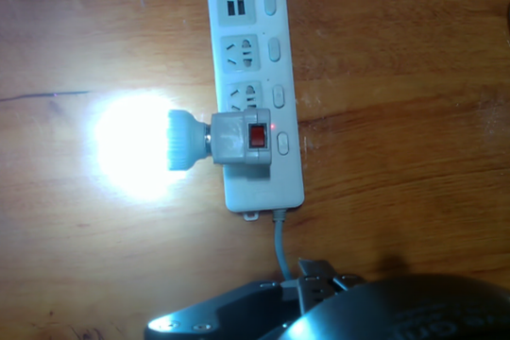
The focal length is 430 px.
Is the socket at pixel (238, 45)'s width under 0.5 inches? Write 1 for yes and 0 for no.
0
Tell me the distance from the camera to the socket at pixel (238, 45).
about 15.0 inches
